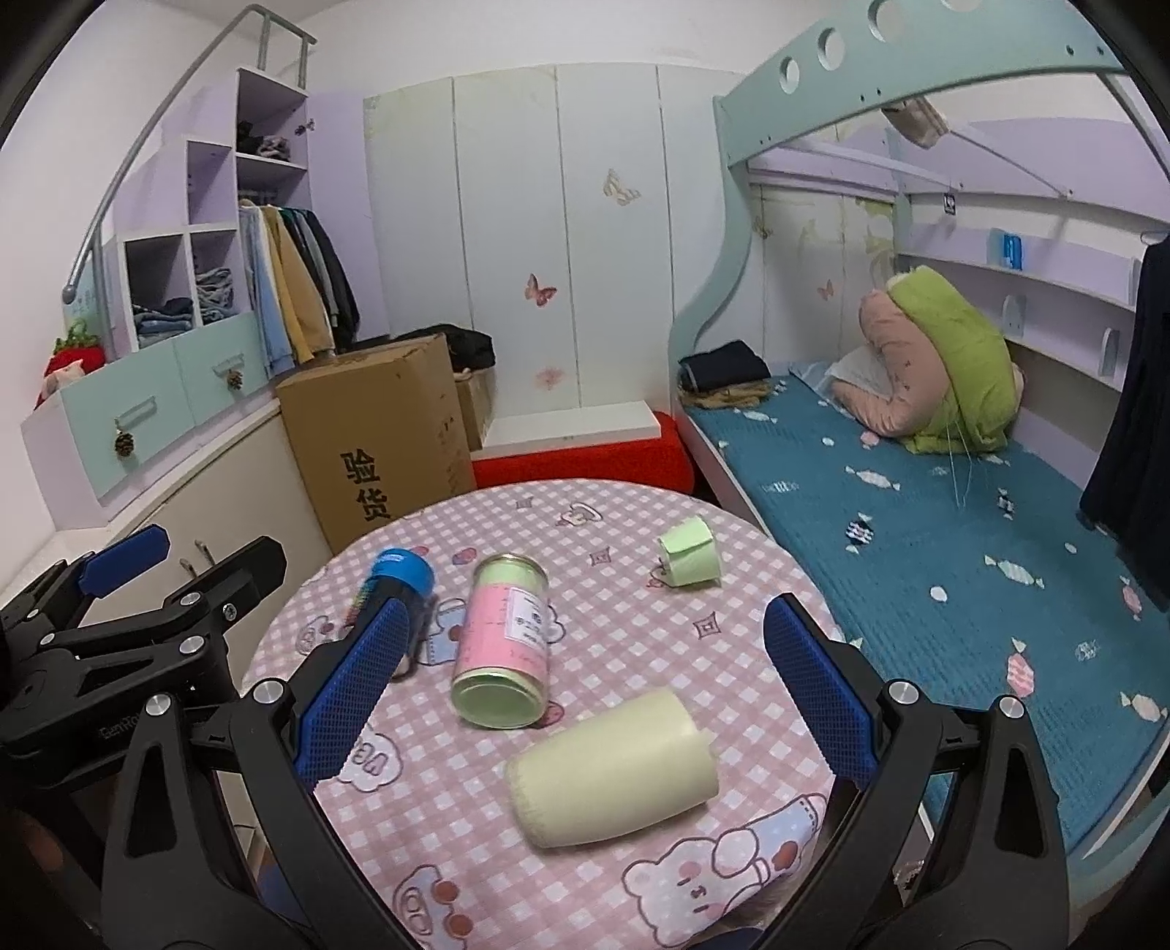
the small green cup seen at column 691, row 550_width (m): 0.051
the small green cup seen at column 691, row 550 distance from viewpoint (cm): 38.4
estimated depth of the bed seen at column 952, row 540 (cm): 76.8
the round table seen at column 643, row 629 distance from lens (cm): 36.9
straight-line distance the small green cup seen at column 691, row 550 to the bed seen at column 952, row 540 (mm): 847
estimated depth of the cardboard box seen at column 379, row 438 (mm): 1097
